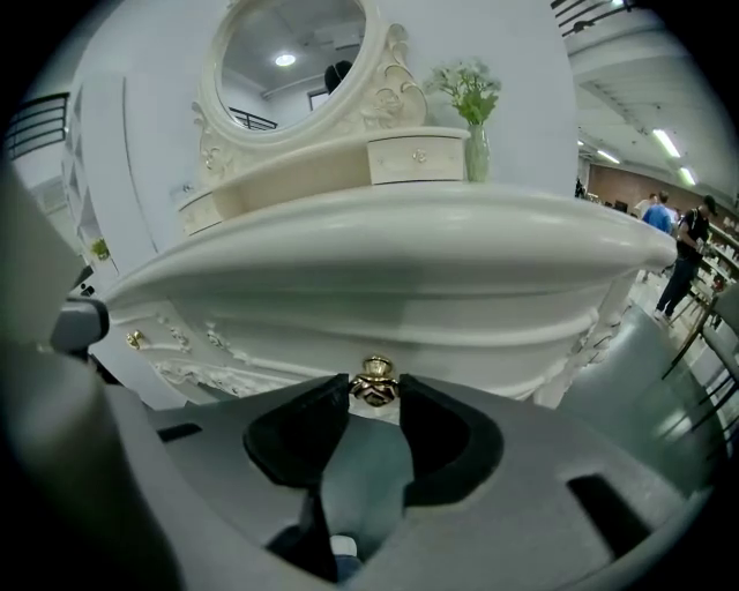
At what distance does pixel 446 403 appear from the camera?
0.209 ft

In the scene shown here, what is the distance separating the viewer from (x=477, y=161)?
0.949 ft

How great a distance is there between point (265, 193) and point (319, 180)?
15.4cm

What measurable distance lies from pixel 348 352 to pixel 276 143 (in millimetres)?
508

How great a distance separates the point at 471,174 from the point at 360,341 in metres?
0.42

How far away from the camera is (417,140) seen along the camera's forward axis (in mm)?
234

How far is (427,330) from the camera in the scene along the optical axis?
0.315ft

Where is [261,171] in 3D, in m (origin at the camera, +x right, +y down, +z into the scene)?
(-0.230, -0.249, 0.287)

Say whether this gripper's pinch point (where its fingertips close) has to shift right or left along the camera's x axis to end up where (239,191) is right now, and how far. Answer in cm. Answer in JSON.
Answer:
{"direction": "left", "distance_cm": 32.4}

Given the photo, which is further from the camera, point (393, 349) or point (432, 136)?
point (432, 136)

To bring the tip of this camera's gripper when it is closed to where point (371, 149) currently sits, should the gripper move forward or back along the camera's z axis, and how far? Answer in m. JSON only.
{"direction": "forward", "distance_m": 0.151}

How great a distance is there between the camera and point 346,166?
319 millimetres

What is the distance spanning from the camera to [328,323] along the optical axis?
0.340ft

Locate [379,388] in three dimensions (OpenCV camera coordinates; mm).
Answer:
(5, 60, 96)

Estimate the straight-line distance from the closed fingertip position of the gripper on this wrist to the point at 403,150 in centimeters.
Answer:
33.0

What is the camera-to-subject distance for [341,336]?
108 mm

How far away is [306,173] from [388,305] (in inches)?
15.60

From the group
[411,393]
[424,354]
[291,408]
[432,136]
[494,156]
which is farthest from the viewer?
[494,156]

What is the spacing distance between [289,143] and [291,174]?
9.5 centimetres

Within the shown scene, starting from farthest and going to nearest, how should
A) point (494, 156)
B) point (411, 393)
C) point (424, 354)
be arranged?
1. point (494, 156)
2. point (424, 354)
3. point (411, 393)

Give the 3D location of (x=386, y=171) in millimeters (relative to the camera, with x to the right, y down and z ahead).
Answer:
(27, -212, 275)

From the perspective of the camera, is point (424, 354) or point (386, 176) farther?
point (386, 176)

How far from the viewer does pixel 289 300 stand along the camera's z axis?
0.338ft

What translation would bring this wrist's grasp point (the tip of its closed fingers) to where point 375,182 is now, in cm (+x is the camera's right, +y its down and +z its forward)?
(1.6, -25.0, 18.5)

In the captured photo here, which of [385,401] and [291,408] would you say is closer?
[291,408]

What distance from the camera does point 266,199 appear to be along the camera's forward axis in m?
0.38
